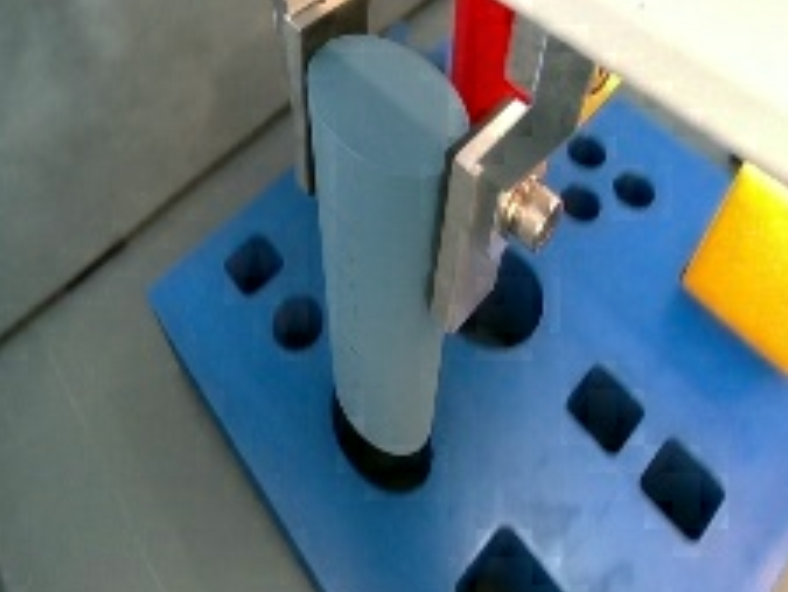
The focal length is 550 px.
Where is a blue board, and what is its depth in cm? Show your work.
Pixel: (639, 541)
Edges: (313, 573), (721, 328)
Size in the image = sqrt((721 - 313)**2 + (573 - 328)**2) = 476 px
Real size ~ 17.6 cm
Distance from the camera = focal length * real size / size in the image = 550 * 17.6 / 476 = 20.3 cm
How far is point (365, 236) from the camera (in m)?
0.133
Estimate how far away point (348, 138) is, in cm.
12.3
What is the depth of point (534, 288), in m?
0.240
